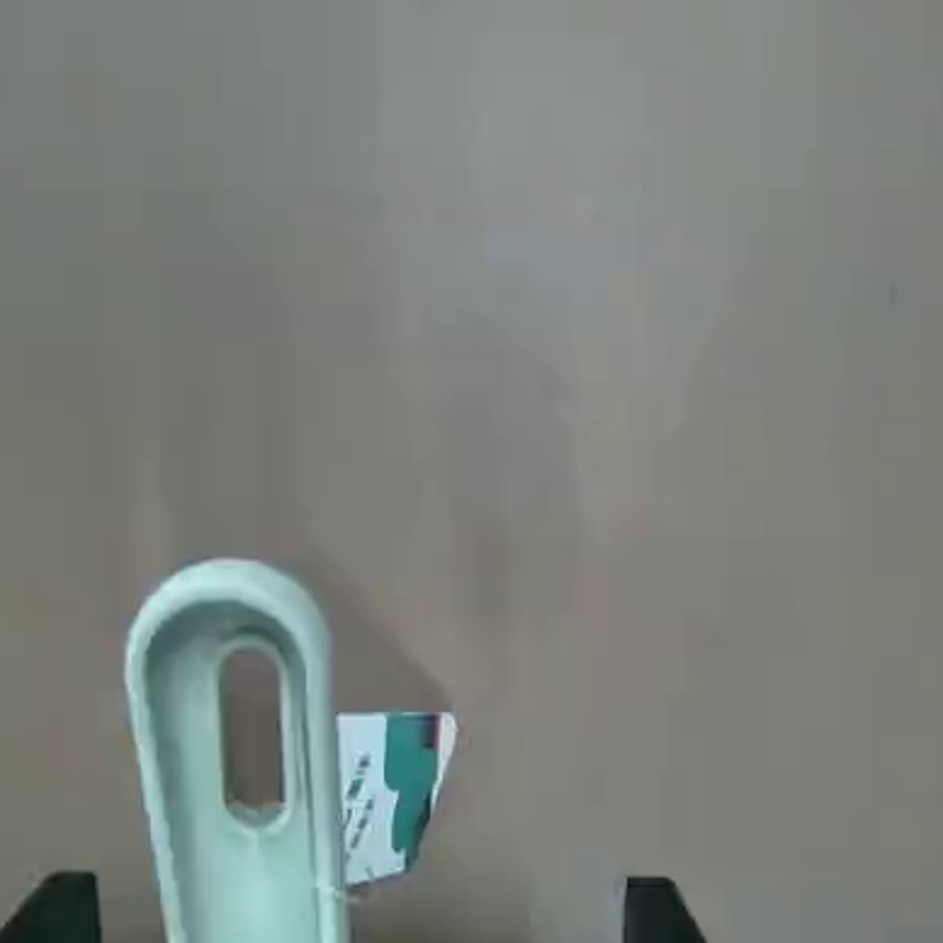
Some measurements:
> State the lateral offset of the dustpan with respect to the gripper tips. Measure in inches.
1.0 in to the left
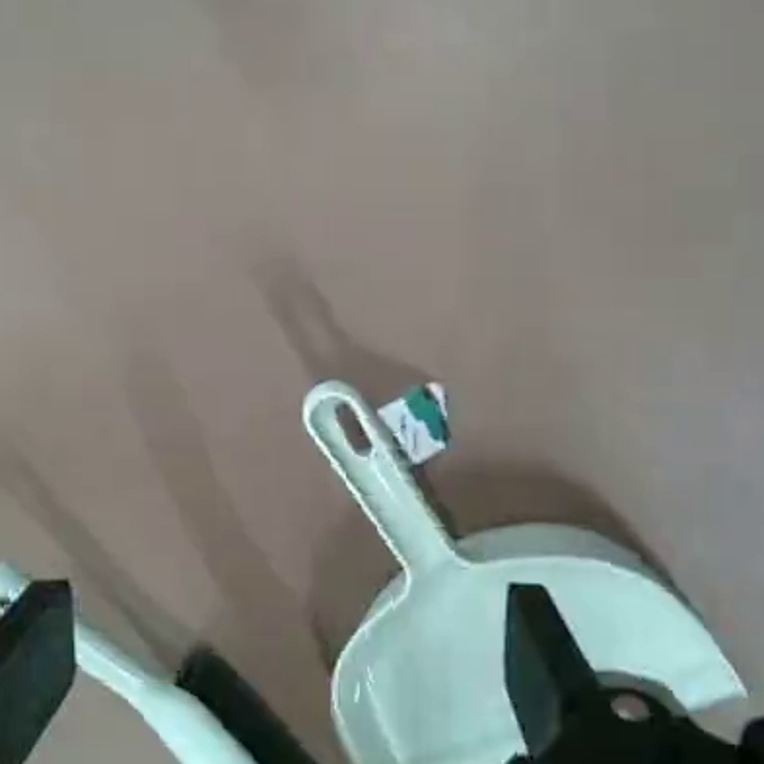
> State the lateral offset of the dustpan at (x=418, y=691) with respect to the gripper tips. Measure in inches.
2.3 in to the right
